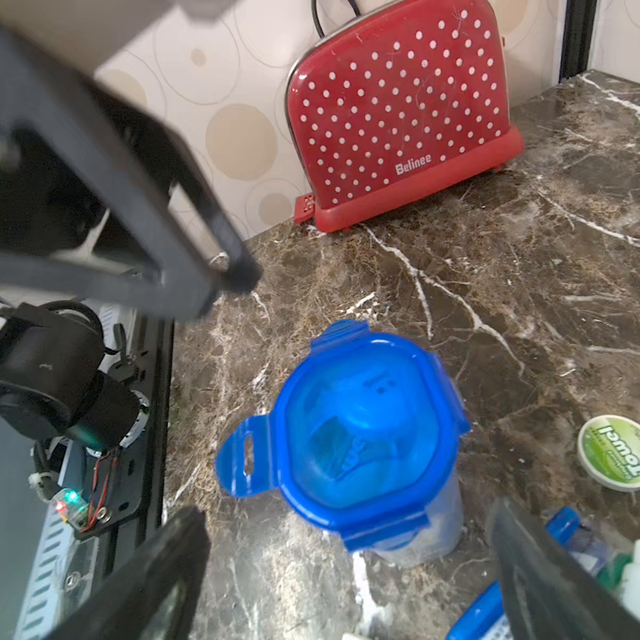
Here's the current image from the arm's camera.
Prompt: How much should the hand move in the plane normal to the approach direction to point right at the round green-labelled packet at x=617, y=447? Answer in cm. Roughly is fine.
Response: 18 cm right; 9 cm down

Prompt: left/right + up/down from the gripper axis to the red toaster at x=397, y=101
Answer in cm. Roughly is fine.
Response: 5 cm right; 11 cm up

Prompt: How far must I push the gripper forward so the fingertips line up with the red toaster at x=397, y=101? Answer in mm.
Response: Approx. 391 mm

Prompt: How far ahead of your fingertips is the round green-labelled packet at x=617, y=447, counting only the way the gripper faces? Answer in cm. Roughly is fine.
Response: Approx. 12 cm

